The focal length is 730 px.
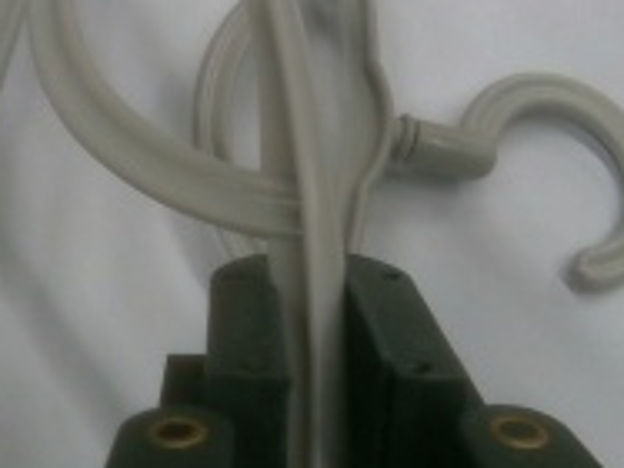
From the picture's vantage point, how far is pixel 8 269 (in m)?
0.17

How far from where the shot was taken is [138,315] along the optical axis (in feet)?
0.58

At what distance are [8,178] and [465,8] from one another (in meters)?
0.15

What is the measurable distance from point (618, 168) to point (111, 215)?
14.6 centimetres

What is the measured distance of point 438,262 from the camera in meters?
0.20

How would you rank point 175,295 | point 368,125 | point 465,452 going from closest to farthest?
point 465,452 → point 175,295 → point 368,125

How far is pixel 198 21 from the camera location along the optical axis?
21.5 cm

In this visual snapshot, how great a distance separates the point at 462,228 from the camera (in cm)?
20.3

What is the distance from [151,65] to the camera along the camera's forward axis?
0.677ft

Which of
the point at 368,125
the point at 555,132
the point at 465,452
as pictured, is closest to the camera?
the point at 465,452

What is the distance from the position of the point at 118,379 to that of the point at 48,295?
28 millimetres

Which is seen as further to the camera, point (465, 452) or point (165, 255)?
point (165, 255)

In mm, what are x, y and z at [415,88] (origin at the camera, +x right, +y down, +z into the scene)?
(30, -43, 220)

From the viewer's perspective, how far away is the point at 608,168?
0.22m

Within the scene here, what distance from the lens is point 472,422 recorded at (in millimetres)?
69

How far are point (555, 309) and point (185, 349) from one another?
0.10 meters

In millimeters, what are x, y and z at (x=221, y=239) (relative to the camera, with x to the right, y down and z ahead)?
(-24, 1, 188)

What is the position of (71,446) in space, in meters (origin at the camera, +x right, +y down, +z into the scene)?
(-0.055, 0.049, 0.160)

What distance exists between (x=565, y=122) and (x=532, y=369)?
0.08 m

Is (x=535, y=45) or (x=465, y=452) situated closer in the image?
(x=465, y=452)

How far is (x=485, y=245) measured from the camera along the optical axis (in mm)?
203

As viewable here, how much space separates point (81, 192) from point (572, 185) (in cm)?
13.7

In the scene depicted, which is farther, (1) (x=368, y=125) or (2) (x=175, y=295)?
(1) (x=368, y=125)
